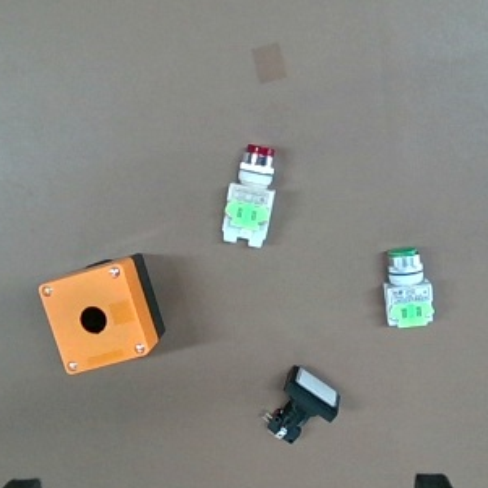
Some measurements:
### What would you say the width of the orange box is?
Just about 0.085 metres.

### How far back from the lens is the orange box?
The camera is 0.508 metres from the orange box.

